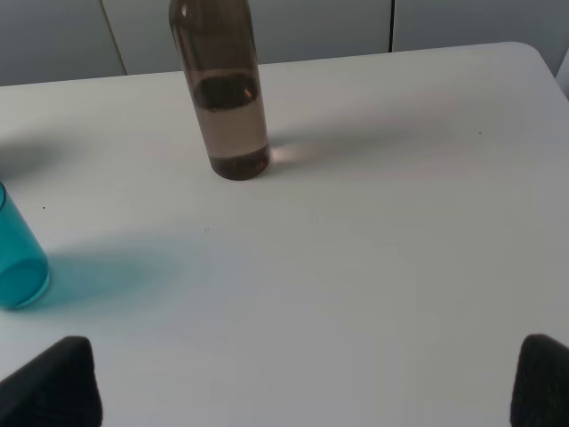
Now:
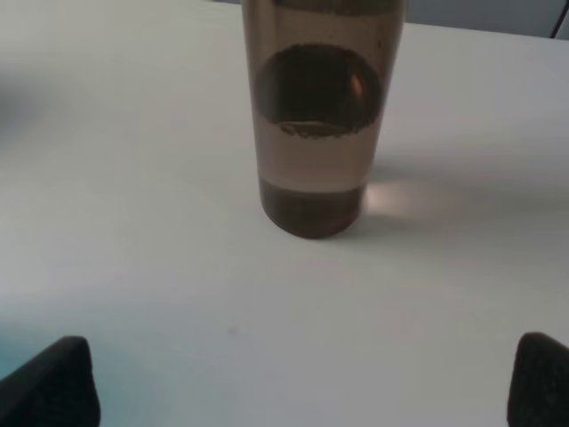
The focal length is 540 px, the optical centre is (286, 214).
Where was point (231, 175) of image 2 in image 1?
[193, 160]
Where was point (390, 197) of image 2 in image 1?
[287, 151]
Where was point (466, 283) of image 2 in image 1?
[334, 182]
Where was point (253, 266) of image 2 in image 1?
[214, 199]
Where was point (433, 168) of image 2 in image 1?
[310, 132]
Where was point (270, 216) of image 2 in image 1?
[219, 174]
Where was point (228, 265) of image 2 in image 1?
[199, 202]
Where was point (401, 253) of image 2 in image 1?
[297, 176]
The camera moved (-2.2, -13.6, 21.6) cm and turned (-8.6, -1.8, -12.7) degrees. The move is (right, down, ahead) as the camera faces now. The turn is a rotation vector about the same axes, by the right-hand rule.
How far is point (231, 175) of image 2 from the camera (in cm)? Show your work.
Match in image 1: (193, 160)
Lens distortion: small
With the camera's turn undone = (193, 160) rotated by (8.6, 1.8, 12.7) degrees = (231, 59)
Disparity in y = 59 - 175 = -116 px
Pixels from centre = 59 - 214 = -155 px
Depth = (focal length × move down - pixels from centre × move ahead) / disparity = (540 × (-13.6) - (-155) × 21.6) / (-116) = (-7344 - (-3348)) / (-116) = -3996 / (-116) = 34.4 cm
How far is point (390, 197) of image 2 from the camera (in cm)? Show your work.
Match in image 1: (287, 151)
Lens distortion: small
With the camera's turn undone = (287, 151) rotated by (8.6, 1.8, 12.7) degrees = (328, 71)
Disparity in y = 71 - 197 = -126 px
Pixels from centre = 71 - 214 = -143 px
Depth = (focal length × move down - pixels from centre × move ahead) / disparity = (540 × (-13.6) - (-143) × 21.6) / (-126) = (-7344 - (-3088.8)) / (-126) = -4255.2 / (-126) = 33.8 cm
